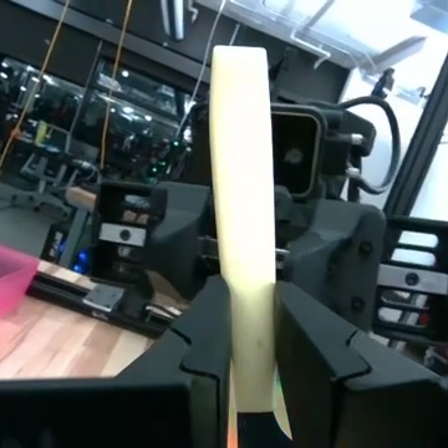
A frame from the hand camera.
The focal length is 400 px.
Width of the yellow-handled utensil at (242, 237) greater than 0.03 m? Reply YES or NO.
NO
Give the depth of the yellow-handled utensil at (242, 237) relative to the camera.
That's 10.1 cm.
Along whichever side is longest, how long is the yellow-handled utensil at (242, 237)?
Roughly 8.8 cm at its longest.
